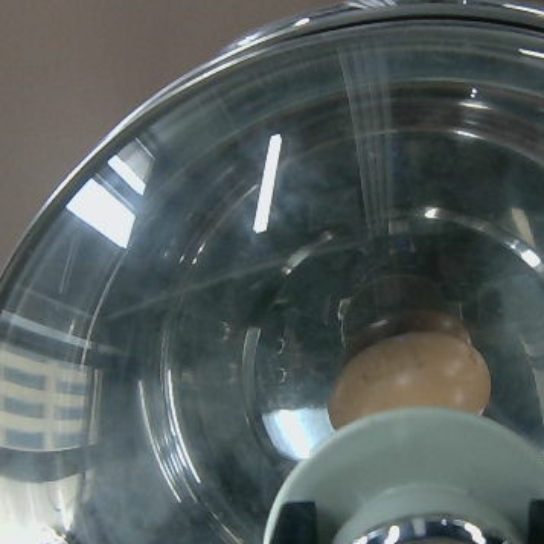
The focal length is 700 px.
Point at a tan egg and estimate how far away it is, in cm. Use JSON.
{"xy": [418, 368], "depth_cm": 26.0}
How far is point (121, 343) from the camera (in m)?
0.22
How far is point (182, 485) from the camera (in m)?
0.25
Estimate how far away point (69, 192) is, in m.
0.18
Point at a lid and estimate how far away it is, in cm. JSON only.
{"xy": [482, 162], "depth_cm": 24.3}
